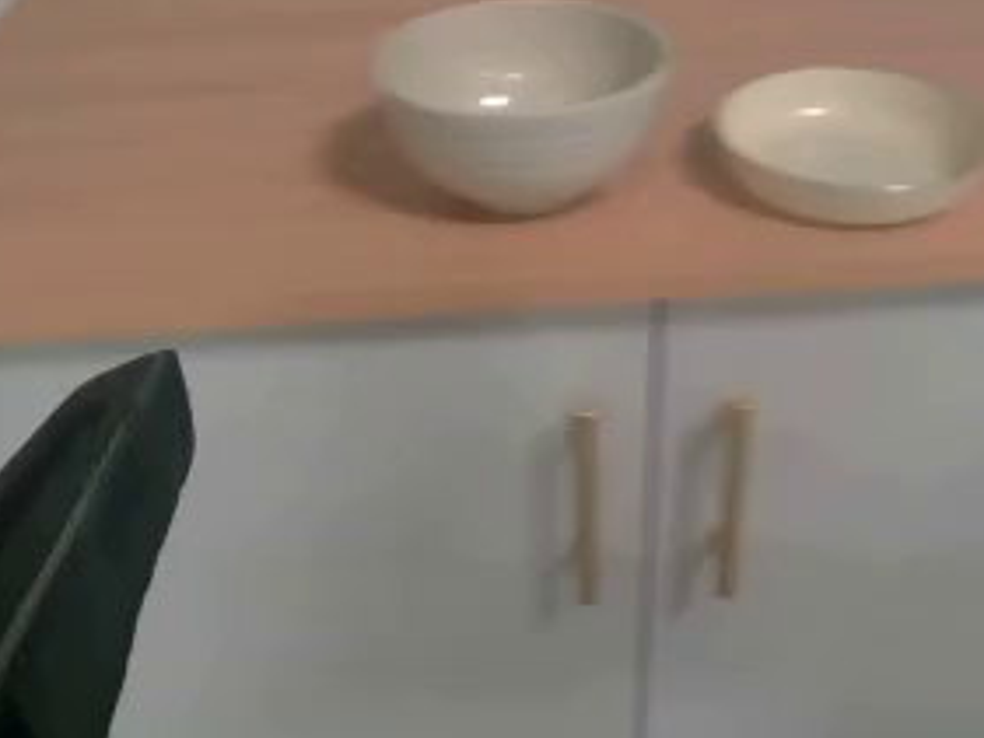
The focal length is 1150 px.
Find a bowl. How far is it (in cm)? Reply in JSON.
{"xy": [516, 78], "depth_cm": 61.1}
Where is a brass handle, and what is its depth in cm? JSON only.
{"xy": [740, 403], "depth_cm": 58.3}
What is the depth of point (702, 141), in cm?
62.1
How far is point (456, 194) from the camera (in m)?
0.549
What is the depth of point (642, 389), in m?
0.583
